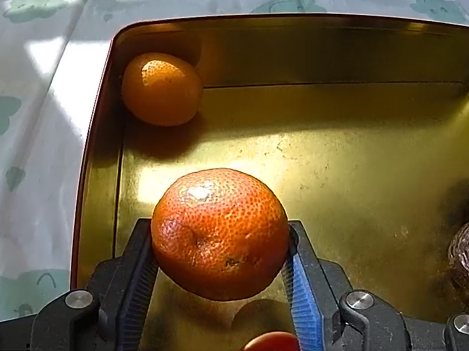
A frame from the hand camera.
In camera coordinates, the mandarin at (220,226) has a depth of 9.7 cm.
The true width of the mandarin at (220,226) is 3.9 cm.
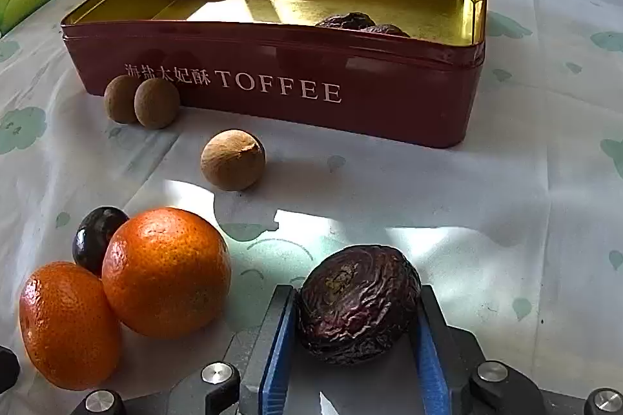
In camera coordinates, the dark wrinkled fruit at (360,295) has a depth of 10.3 cm.
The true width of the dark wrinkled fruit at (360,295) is 3.3 cm.
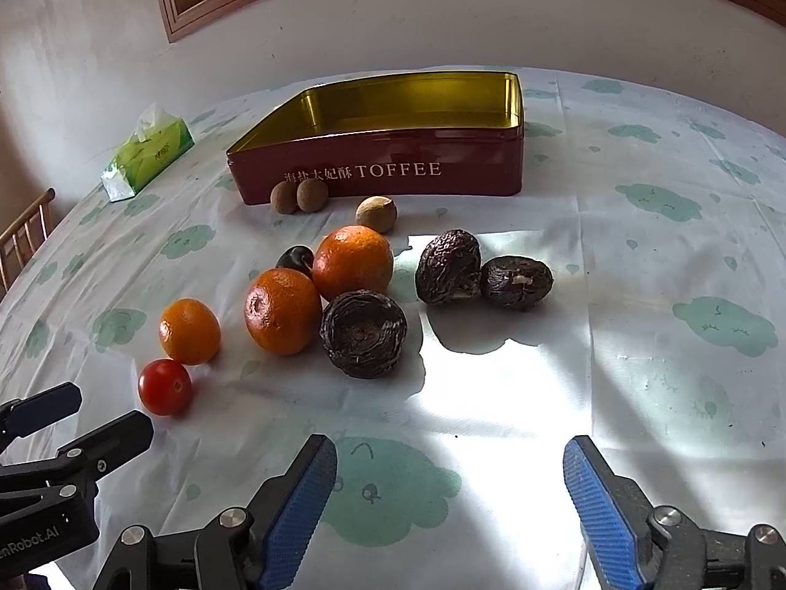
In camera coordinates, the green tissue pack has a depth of 36.1 cm.
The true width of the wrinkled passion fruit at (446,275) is 2.9 cm.
